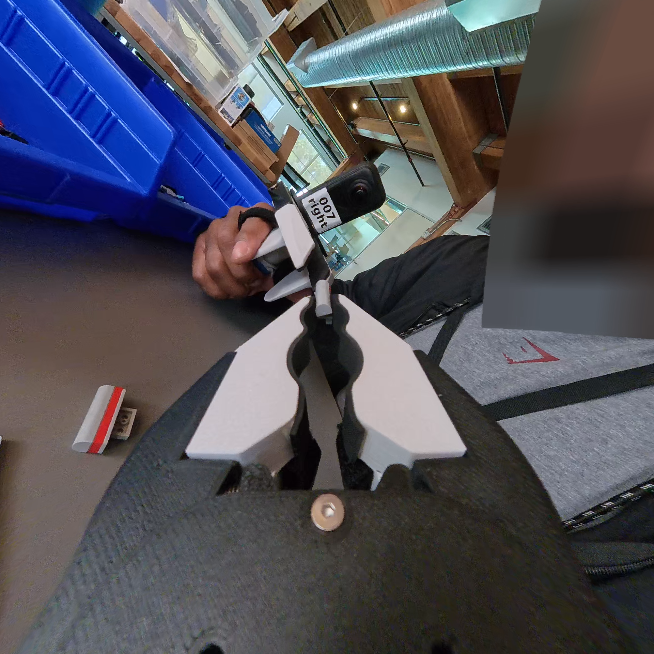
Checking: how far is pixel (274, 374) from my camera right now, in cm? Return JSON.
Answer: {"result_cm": 8.6}
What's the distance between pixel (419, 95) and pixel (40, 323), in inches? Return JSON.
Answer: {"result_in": 168.0}
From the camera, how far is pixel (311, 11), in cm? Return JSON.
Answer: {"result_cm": 429.9}
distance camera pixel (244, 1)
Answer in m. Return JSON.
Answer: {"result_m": 1.149}
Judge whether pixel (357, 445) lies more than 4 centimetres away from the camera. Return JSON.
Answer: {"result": true}
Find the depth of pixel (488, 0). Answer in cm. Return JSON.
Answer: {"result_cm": 150.7}
